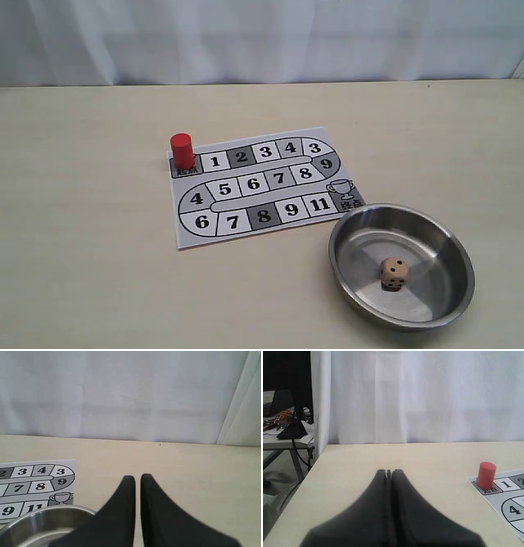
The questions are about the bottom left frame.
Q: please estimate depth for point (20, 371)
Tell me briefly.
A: About 62.0 centimeters from the camera.
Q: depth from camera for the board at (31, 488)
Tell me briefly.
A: Somewhere near 47.6 centimeters.
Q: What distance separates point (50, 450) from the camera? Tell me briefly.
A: About 63.5 centimeters.
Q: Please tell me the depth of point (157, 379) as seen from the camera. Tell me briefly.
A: Its depth is about 64.0 centimeters.
